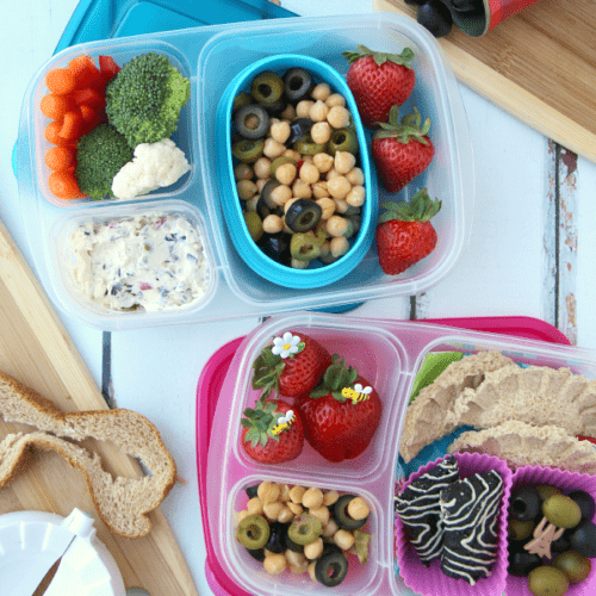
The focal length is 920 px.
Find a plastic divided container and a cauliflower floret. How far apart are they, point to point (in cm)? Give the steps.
Plastic divided container: at (202, 181), depth ≈ 53.1 cm
Cauliflower floret: at (150, 169), depth ≈ 49.3 cm
Gap across the image ≈ 2.4 cm
Depth gap = 53.1 - 49.3 = 3.8 cm
Straight-line distance = √(gap across the image² + depth gap²) = √(2.4² + 3.8²) = 4.5 cm
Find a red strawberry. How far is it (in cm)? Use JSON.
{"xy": [340, 413], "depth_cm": 50.2}
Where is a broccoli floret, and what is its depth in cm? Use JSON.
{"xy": [147, 99], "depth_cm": 48.9}
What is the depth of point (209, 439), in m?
0.547
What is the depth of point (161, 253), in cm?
52.2
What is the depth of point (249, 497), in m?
0.521
